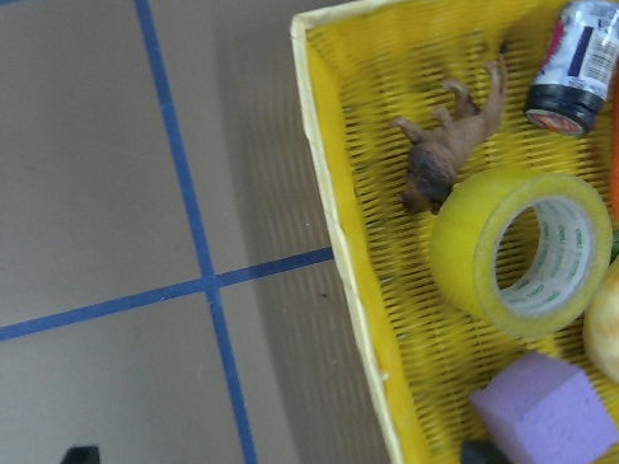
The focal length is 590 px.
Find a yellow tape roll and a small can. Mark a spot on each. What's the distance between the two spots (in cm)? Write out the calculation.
Yellow tape roll: pixel (553, 293), depth ≈ 41.5 cm
Small can: pixel (567, 95), depth ≈ 40.1 cm
Difference in the image plane ≈ 13.5 cm
Depth difference = 41.5 - 40.1 = 1.4 cm
Distance = sqrt(difference in the image plane^2 + depth difference^2) = sqrt(13.5^2 + 1.4^2) = 13.6 cm
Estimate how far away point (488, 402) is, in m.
0.433
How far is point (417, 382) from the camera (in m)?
0.454
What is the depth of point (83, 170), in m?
0.437
